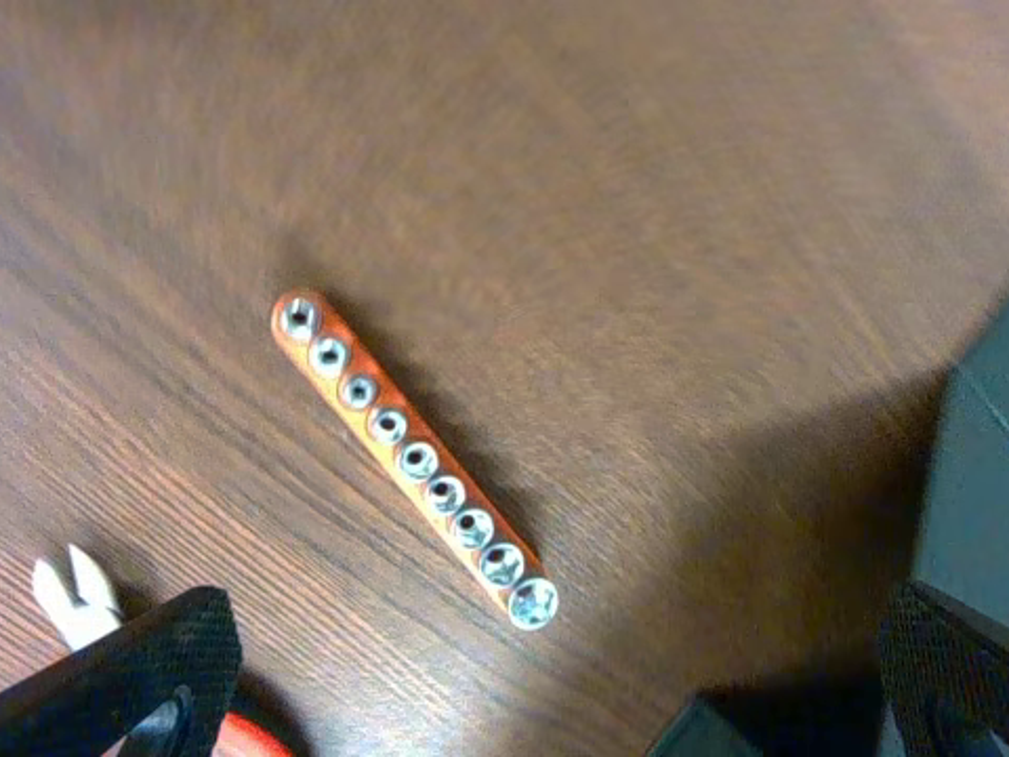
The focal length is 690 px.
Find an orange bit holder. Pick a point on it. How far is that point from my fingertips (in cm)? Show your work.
Where the fingertips would meet: at (556, 621), depth ≈ 9.5 cm
Orange bit holder: at (320, 345), depth ≈ 18.9 cm
Ahead = object depth − fingertip depth = 18.9 − 9.5 = 9.4 cm
Right of the fingertips ≈ -6.6 cm
Down from the fingertips ≈ -4.3 cm
Total distance = √(ahead² + right² + down²) = √(9.4² + (-6.6)² + (-4.3)²) = 12.3 cm
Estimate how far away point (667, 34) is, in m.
0.229
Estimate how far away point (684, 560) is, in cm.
24.7
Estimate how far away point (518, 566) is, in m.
0.204
